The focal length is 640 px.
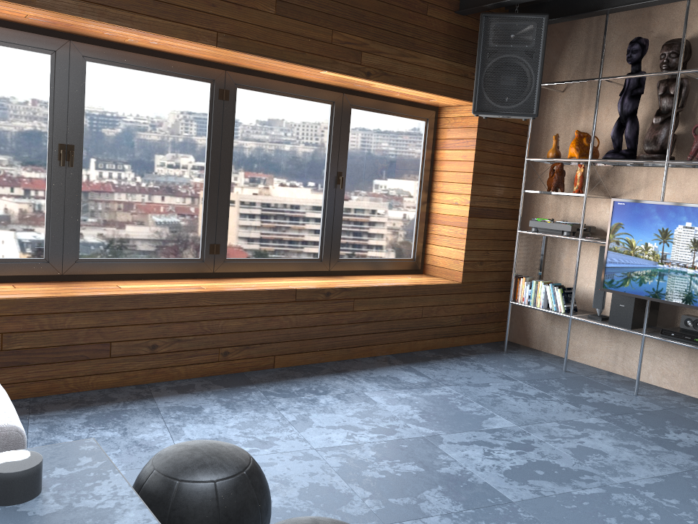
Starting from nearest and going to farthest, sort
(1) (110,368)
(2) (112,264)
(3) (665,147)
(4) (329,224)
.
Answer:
(1) (110,368), (2) (112,264), (3) (665,147), (4) (329,224)

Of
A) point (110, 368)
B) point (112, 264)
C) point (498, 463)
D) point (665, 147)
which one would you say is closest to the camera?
point (498, 463)

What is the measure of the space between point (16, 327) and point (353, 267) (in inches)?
98.8

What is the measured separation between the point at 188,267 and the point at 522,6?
3217mm

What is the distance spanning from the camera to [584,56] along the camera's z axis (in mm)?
5012

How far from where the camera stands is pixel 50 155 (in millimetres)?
3673

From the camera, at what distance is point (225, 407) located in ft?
11.3

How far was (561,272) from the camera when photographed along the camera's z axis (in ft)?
17.0

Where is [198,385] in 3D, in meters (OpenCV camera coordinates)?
(-0.88, 0.72, 3.77)

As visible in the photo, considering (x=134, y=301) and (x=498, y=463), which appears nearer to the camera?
(x=498, y=463)

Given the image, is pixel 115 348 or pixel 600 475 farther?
pixel 115 348

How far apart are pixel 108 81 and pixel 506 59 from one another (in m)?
2.60

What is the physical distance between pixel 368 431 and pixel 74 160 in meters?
2.28

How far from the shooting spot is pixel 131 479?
257cm

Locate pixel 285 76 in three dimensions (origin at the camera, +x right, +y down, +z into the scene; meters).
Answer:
(-0.45, -1.30, 4.48)

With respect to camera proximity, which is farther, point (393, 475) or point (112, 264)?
point (112, 264)

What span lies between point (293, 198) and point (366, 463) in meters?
2.31

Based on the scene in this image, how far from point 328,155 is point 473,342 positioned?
1.98 meters

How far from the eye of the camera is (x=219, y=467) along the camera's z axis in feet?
5.69

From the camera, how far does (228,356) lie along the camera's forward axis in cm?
402

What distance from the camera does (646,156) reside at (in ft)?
14.0

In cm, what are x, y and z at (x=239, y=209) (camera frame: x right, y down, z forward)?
(-76, -36, 444)

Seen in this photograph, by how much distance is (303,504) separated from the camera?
2.47 m
